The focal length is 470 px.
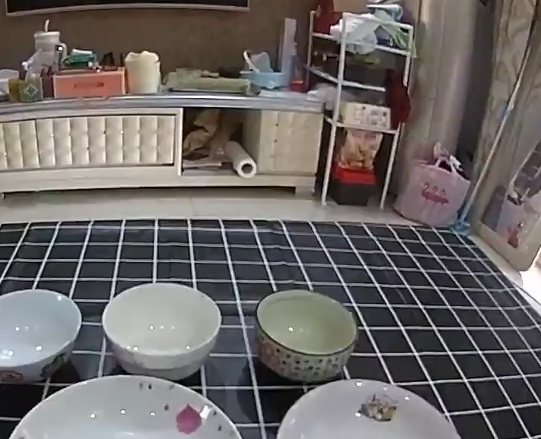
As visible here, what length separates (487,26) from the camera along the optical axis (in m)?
1.79

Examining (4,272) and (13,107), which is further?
(13,107)

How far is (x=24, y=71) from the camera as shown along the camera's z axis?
147.2cm

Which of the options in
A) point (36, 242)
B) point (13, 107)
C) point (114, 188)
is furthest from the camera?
point (114, 188)

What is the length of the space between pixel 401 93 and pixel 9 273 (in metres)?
1.63

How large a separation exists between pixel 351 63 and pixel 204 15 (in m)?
0.63

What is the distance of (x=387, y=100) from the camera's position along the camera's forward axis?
1.81 metres

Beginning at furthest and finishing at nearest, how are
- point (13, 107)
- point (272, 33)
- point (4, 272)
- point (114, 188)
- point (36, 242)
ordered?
point (272, 33), point (114, 188), point (13, 107), point (36, 242), point (4, 272)

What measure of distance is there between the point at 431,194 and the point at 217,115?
946 millimetres

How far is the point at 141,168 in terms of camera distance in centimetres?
172.6

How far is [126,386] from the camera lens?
1.126ft

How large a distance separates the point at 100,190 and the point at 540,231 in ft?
5.76

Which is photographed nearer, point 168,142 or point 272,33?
point 168,142

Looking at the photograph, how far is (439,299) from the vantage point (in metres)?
0.60

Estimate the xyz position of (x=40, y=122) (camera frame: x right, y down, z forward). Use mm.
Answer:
(-807, -387, 1535)

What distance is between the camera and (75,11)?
1.66 meters

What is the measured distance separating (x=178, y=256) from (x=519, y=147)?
1.89 meters

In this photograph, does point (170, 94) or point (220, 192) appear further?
point (220, 192)

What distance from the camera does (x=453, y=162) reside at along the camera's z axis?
1.87m

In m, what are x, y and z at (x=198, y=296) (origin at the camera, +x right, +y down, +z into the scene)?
(-0.068, 0.073, 0.435)

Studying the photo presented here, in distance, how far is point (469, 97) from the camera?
74.98 inches

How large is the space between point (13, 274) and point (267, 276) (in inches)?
12.64

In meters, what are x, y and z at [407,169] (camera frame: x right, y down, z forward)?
(0.589, -0.227, 1.931)
